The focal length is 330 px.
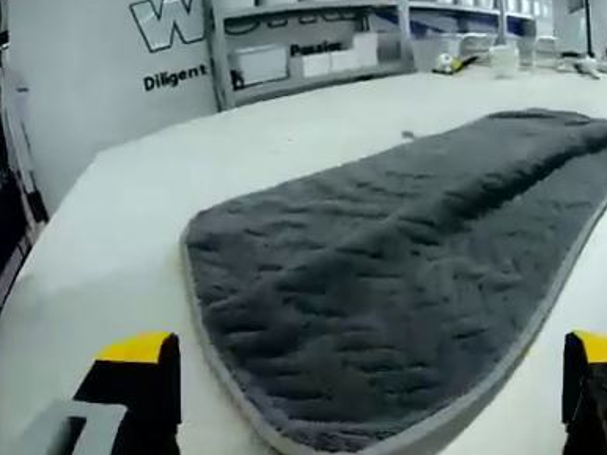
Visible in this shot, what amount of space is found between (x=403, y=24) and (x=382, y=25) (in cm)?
67.0

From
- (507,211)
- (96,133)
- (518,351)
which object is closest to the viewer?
(518,351)

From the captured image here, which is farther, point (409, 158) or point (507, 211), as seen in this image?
point (409, 158)

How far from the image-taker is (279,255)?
0.874 feet

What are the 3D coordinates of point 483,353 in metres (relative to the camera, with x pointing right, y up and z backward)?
(0.092, -0.071, -0.151)

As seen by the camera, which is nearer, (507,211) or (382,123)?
(507,211)

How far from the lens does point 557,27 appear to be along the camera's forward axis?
3570 mm

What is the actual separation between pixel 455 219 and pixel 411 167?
0.14 m

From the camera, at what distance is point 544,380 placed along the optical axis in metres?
0.13

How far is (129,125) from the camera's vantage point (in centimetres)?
228.5

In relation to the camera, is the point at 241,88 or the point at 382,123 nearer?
the point at 382,123

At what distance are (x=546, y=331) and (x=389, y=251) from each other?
0.12 m

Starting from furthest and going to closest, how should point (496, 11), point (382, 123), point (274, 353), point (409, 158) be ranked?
point (496, 11) → point (382, 123) → point (409, 158) → point (274, 353)

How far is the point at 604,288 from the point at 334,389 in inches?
7.43

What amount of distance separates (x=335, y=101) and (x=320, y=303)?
2.577ft

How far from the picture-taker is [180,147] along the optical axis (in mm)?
712

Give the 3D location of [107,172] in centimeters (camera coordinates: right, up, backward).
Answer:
(-45.7, 10.9, -66.6)

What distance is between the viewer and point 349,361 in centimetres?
17.1

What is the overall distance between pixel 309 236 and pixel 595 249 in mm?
239

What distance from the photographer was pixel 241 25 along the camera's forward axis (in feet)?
7.75

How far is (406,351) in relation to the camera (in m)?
0.17

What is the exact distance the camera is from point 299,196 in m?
0.36

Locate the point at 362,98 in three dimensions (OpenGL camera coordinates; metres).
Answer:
(0.157, 0.358, -0.869)
